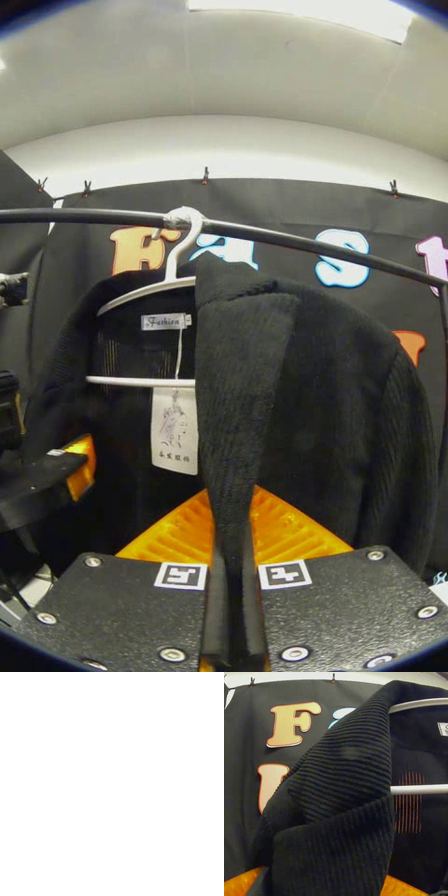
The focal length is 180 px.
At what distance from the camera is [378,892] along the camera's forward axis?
0.250 feet

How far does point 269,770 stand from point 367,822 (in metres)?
0.804

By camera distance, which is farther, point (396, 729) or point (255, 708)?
point (255, 708)

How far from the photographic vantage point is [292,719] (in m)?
0.873

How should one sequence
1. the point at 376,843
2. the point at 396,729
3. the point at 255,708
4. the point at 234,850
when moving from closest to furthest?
the point at 376,843, the point at 396,729, the point at 234,850, the point at 255,708

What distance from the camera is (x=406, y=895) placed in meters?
0.083

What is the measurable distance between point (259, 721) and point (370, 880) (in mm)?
1024

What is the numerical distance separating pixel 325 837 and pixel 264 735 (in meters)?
0.911

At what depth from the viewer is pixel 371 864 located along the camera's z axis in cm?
8.3

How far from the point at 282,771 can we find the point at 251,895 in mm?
771

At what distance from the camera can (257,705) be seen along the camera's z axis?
89.2 centimetres

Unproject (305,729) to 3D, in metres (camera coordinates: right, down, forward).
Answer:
(-0.157, -0.336, 0.870)

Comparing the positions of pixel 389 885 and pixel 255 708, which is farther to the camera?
pixel 255 708

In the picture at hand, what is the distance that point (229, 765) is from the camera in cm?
79.7

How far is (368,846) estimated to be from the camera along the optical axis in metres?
0.086

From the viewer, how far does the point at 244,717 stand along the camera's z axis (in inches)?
34.40

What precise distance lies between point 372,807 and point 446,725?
12.4 centimetres

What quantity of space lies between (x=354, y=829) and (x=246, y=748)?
0.951m

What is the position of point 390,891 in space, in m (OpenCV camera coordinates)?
(0.040, 0.081, 0.091)

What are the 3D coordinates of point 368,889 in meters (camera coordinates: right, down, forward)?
(0.021, 0.065, 0.077)

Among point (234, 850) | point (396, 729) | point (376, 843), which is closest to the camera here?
point (376, 843)

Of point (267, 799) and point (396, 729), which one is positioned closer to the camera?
point (396, 729)

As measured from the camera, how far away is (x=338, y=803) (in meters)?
0.096
